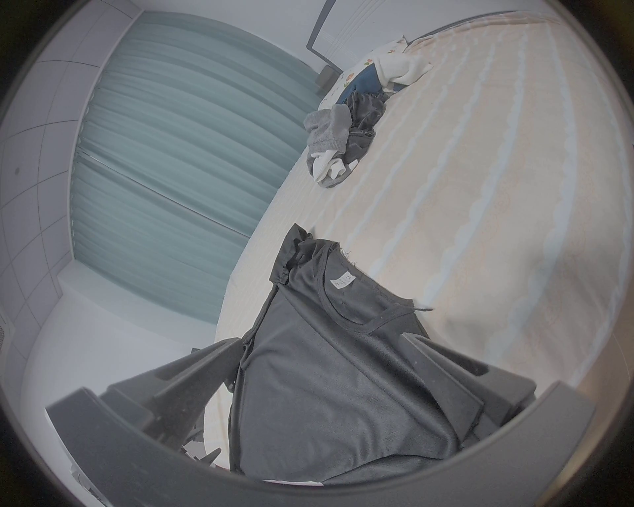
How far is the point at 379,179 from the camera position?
0.892 feet

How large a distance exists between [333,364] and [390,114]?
0.53m

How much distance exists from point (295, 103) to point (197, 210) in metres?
1.35

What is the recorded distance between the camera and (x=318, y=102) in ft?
4.03

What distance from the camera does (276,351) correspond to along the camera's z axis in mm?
306

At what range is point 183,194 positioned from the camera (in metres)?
1.35

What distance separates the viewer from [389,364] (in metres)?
0.13

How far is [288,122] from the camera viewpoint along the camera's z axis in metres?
1.27

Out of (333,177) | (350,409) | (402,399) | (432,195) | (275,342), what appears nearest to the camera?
(402,399)

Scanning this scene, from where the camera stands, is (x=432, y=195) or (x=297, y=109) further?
(x=297, y=109)

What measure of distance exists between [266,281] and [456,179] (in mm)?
524

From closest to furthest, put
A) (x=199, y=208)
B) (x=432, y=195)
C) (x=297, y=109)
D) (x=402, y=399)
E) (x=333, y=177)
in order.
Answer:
(x=402, y=399), (x=432, y=195), (x=333, y=177), (x=297, y=109), (x=199, y=208)

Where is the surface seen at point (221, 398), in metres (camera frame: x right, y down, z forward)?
(-0.359, 0.550, 0.475)

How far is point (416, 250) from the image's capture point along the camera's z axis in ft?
0.56

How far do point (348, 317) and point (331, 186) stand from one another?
1.079 ft

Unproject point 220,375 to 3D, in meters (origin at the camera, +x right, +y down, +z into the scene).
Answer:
(-0.045, 0.057, 0.063)

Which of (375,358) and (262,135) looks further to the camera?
(262,135)

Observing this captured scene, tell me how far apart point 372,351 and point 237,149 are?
1.70 m

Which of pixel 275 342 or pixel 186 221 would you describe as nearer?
pixel 275 342

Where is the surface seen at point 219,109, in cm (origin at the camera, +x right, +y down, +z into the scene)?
(-82.2, -122.2, 106.1)

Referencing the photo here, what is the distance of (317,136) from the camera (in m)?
0.35

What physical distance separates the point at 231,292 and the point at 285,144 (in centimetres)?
131.4

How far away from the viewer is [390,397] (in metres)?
0.12
